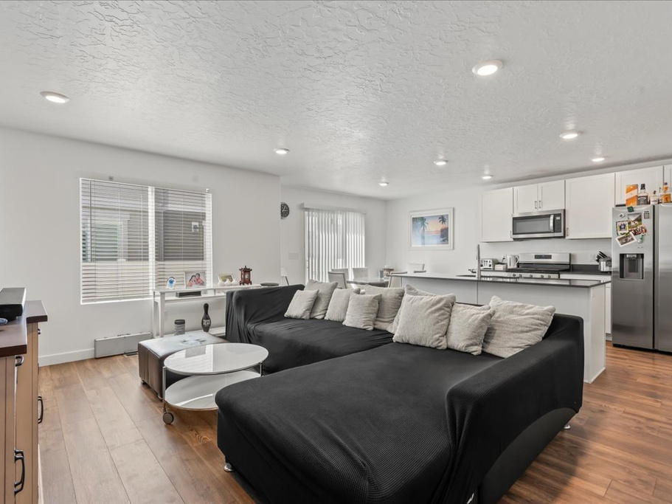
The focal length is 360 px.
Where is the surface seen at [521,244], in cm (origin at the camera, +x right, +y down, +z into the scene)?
(318, -13, 602)

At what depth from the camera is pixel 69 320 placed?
4.02 metres

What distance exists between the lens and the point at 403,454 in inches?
51.9

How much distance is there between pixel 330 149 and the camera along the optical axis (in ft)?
13.9

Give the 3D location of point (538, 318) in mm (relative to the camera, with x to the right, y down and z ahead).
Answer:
(1376, 450, 2381)

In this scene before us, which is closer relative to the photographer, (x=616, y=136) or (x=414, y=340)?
(x=414, y=340)

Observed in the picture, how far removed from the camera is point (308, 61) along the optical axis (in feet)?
7.55

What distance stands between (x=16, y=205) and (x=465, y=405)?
14.8 ft

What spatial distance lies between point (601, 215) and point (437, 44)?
4.25 meters

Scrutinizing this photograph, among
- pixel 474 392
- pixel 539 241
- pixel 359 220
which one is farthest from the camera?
pixel 359 220

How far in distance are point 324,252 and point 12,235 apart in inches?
177

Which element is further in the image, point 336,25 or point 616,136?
point 616,136

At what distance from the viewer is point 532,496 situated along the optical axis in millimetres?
1705

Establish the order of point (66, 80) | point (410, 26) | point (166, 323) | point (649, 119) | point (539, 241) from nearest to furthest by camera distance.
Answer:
point (410, 26) → point (66, 80) → point (649, 119) → point (166, 323) → point (539, 241)

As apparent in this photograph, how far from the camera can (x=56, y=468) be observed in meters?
2.04

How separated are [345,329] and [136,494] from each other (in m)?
1.92

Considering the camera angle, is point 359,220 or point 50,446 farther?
point 359,220

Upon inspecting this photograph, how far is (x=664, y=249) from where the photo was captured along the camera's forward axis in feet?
13.4

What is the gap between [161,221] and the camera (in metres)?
4.71

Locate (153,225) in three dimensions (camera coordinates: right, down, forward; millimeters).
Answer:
(-2312, -340, 4653)

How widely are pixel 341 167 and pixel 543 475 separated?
4.17m

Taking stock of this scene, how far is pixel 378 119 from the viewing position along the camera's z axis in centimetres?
327

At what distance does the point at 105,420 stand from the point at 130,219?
8.56 feet
